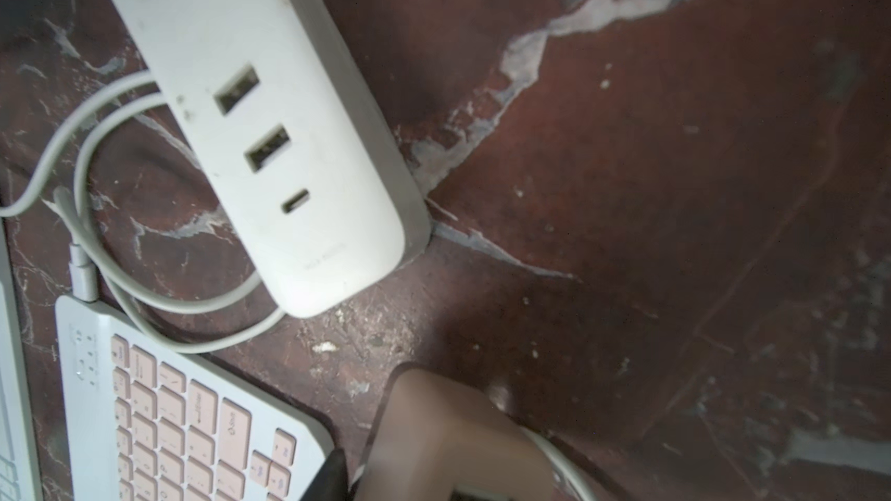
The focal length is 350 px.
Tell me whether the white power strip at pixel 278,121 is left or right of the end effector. Left, I think.
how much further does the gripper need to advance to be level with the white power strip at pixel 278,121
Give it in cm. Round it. Estimated 2 centimeters.
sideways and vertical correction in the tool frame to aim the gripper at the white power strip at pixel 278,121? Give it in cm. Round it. Go 3 centimeters to the left and 8 centimeters up.
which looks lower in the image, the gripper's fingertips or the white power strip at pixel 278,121 The gripper's fingertips are lower in the image.
